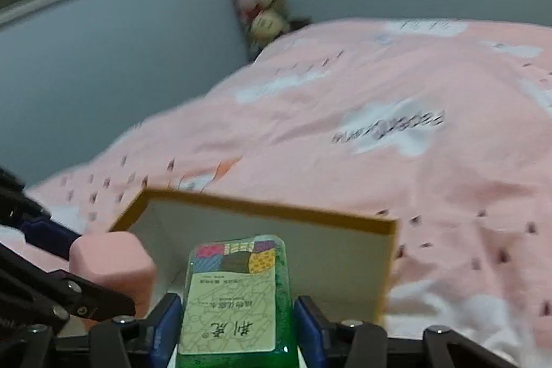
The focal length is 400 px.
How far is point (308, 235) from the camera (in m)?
0.299
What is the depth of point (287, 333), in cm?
12.4
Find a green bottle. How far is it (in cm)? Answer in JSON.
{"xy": [238, 353], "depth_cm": 12.0}
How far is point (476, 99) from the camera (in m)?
0.470
